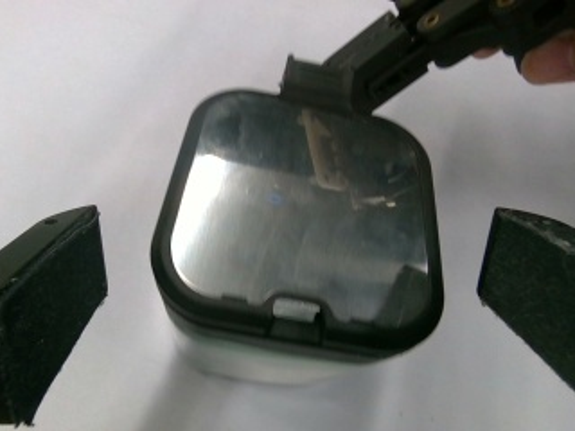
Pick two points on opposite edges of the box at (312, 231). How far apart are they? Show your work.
Real size ~ 7.6 cm
Endpoints: (164, 200), (438, 259)
Apparent size = sqrt((438 - 164)**2 + (259 - 200)**2) = 280 px
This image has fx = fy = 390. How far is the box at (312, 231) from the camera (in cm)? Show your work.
Depth = focal length * real size / apparent size = 390 * 7.6 / 280 = 10.6 cm
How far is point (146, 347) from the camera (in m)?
0.17
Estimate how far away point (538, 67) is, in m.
0.14
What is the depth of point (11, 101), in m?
0.22
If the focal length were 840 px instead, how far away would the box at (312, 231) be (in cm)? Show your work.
Depth = focal length * real size / apparent size = 840 * 7.6 / 280 = 22.8 cm
